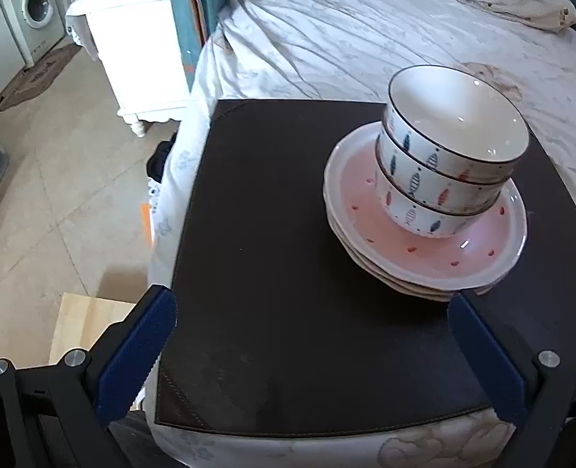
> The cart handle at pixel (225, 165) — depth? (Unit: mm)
I can't spot any cart handle.
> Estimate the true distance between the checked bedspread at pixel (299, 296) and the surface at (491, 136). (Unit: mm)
No checked bedspread in view, so I can't say.
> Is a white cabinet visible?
Yes
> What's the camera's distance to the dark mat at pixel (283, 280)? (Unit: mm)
Roughly 266 millimetres from the viewpoint.
